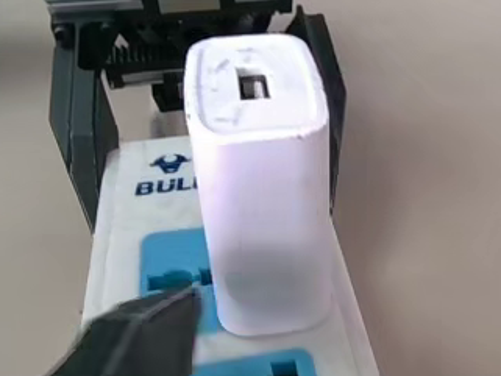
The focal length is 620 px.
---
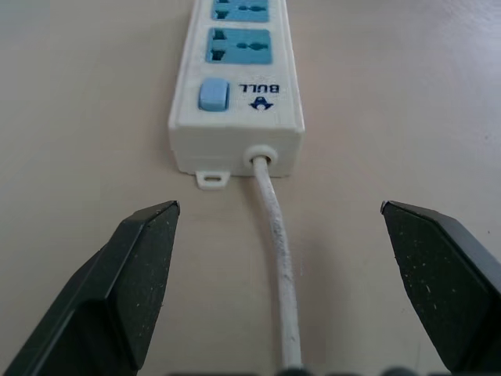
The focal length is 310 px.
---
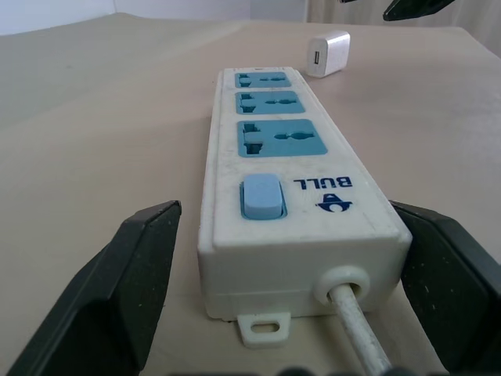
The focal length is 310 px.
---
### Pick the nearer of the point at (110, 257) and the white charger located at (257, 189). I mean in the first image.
The white charger located at (257, 189)

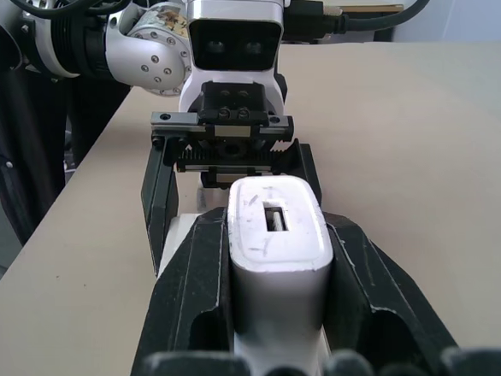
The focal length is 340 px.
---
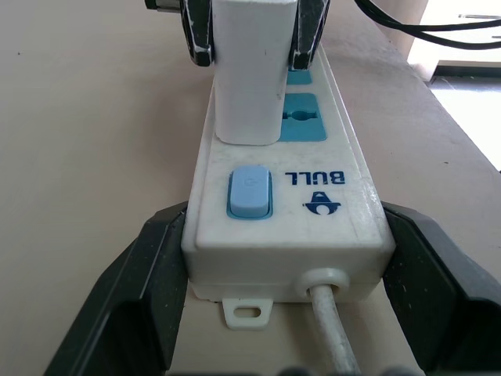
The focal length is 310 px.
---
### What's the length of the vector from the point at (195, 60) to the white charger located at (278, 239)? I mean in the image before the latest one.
119mm

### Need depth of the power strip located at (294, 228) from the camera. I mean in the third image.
79mm

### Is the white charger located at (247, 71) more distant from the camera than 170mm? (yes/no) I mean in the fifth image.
No

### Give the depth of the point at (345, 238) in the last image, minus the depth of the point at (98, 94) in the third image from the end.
-193mm

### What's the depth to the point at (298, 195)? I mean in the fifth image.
92mm

